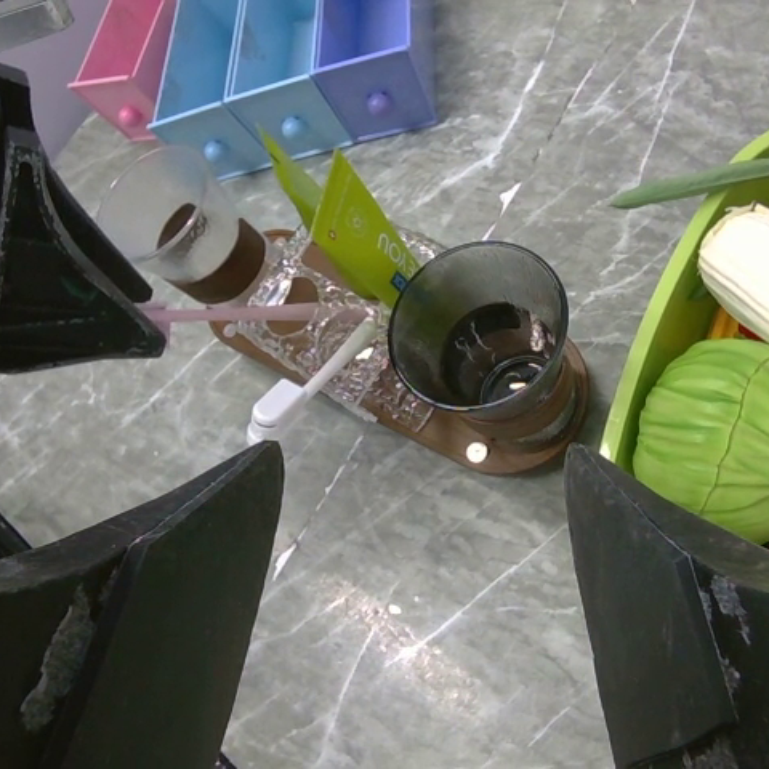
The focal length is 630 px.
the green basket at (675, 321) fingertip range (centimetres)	22
